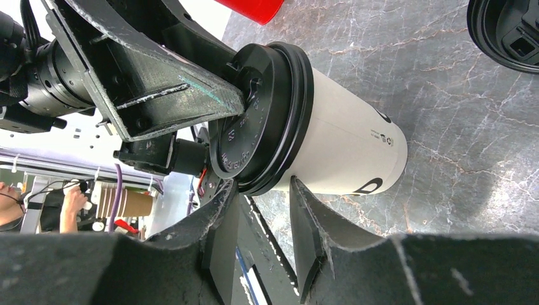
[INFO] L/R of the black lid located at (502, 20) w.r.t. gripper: right
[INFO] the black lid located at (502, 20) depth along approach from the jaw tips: 73 mm
